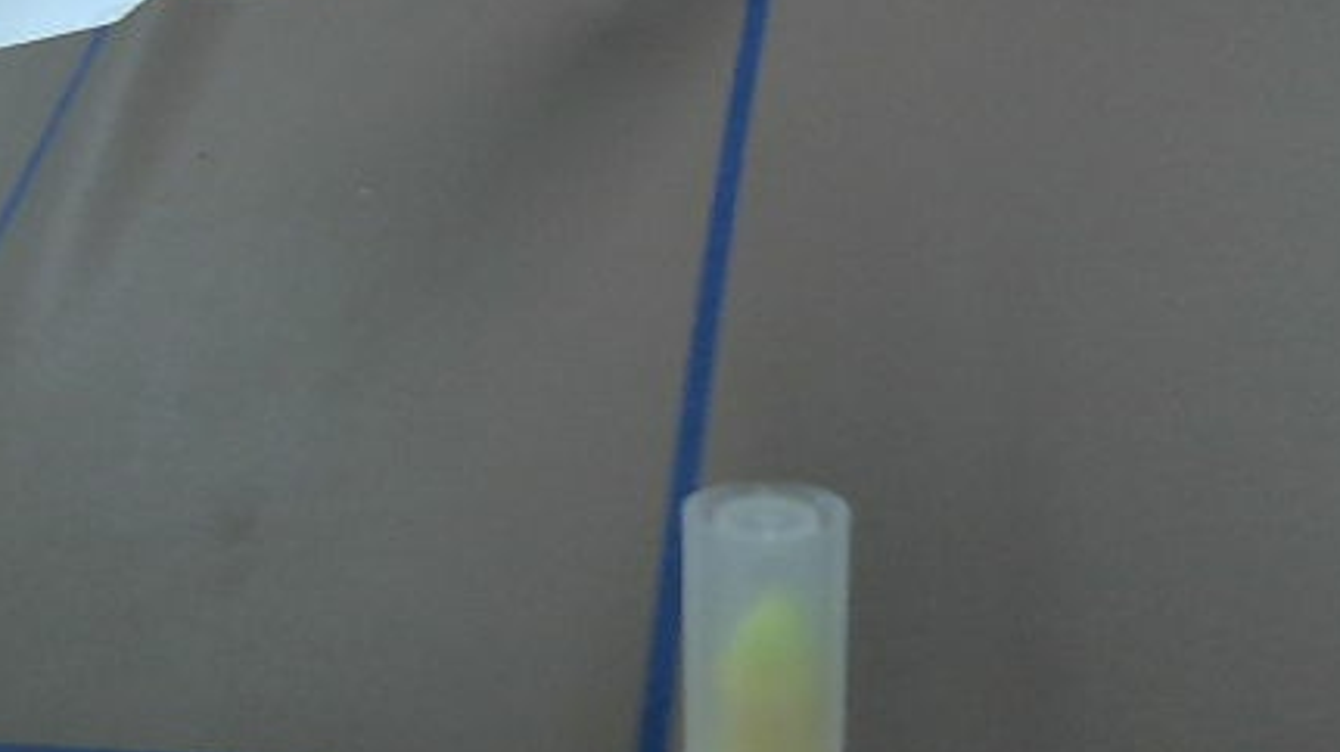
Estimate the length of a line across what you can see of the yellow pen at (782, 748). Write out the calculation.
Physical size ≈ 1.6 cm
Edges: (685, 748), (840, 748)
Size in pixels = 840 − 685 = 155 px
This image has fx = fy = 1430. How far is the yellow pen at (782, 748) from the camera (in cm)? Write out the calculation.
Distance from the camera = focal length × physical size / size in pixels = 1430 × 1.6 / 155 = 14.8 cm
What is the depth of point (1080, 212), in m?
0.496
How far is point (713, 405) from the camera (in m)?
0.509
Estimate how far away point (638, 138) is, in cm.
63.1
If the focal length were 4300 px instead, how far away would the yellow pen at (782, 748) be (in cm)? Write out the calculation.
Distance from the camera = focal length × physical size / size in pixels = 4300 × 1.6 / 155 = 44.4 cm
